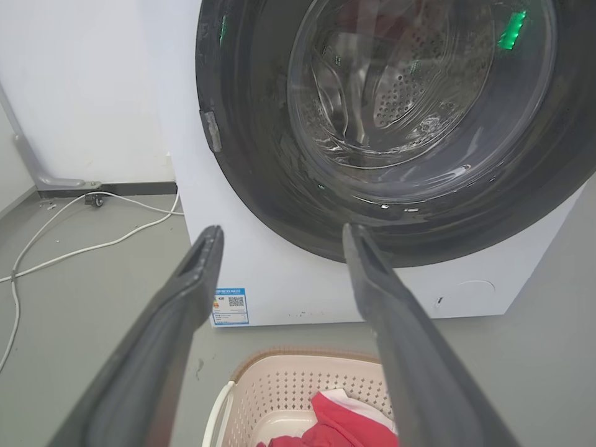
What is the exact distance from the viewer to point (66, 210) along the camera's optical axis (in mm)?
1037

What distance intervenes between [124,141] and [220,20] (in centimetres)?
85.8

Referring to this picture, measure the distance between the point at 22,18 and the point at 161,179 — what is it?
57.3 cm

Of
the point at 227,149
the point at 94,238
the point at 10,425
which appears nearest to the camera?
the point at 227,149

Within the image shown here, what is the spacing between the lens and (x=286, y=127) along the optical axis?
37.1cm

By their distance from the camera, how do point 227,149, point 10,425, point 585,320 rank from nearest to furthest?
point 227,149 → point 10,425 → point 585,320

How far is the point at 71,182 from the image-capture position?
103.6 centimetres

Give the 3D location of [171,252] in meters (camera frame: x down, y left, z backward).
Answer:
(0.083, 0.357, -0.858)

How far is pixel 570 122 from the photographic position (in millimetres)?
346

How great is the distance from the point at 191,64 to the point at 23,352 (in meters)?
0.698

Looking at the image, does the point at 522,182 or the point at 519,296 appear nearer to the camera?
the point at 522,182

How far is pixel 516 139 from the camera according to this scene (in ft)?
1.239

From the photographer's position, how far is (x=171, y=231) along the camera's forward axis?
3.072 ft

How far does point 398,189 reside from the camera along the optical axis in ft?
1.441

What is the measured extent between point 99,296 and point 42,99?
0.642 meters

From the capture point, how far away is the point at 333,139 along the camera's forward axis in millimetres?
425

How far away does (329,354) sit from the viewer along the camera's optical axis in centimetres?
44.7

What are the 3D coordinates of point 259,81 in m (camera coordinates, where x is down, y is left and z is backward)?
(-0.157, 0.042, -0.327)

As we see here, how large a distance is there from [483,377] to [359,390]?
0.867 ft

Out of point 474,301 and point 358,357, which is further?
point 474,301

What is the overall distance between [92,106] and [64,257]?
0.461 metres

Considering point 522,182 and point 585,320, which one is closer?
point 522,182

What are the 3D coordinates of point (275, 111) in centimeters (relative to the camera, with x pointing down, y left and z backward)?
(-13.2, 2.6, -35.5)
